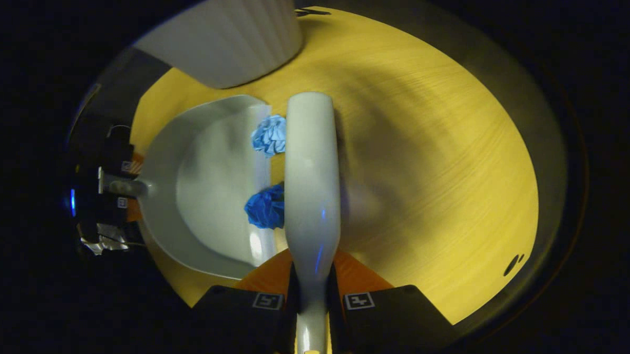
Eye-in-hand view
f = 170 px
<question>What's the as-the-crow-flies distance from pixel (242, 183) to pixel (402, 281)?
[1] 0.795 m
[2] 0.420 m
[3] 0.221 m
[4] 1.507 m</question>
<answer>[3] 0.221 m</answer>
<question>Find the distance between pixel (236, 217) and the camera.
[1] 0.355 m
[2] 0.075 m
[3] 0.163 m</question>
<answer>[3] 0.163 m</answer>
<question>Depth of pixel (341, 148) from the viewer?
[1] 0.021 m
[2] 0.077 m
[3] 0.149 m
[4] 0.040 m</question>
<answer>[3] 0.149 m</answer>
